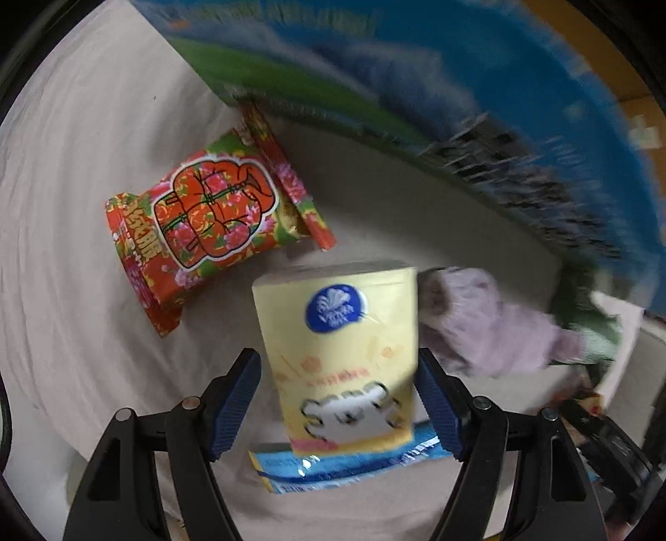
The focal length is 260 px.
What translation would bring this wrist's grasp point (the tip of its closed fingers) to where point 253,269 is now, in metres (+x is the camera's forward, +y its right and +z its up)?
(0.009, -0.046, 0.043)

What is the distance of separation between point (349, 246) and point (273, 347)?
0.230ft

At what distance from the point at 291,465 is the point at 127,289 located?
176mm

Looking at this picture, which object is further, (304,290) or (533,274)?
(533,274)

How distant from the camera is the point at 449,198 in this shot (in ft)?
0.457

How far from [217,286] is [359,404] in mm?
102

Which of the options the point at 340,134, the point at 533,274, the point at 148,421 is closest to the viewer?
the point at 148,421

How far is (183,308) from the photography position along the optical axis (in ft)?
0.459

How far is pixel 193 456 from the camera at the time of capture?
48mm

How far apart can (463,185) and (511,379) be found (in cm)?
16.0

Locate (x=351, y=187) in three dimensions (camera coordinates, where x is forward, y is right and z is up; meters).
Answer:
(0.135, 0.010, 0.053)

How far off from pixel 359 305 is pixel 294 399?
0.163ft

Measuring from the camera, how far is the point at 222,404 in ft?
0.232

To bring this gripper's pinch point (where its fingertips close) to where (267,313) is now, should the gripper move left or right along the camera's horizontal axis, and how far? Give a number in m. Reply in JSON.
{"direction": "left", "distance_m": 0.026}

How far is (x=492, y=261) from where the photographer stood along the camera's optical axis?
0.146 m

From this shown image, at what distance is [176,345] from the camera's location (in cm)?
14.3

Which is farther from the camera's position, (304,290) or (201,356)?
(201,356)

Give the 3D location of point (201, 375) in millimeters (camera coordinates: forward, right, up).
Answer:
(147, -89, -62)

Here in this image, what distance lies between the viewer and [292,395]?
10.0 centimetres

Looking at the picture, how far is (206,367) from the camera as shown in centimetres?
14.6

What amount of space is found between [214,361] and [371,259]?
11.7 centimetres

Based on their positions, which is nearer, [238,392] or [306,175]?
[238,392]

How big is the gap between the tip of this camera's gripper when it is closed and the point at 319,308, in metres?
0.045

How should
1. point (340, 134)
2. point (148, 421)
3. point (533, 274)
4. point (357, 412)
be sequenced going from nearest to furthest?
point (148, 421)
point (357, 412)
point (340, 134)
point (533, 274)

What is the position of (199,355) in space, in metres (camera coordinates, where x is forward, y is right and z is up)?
(0.145, -0.088, -0.047)

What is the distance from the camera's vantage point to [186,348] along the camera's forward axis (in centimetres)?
14.4

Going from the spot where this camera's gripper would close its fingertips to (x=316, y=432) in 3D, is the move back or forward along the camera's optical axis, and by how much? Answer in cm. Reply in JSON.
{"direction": "back", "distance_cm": 2.6}
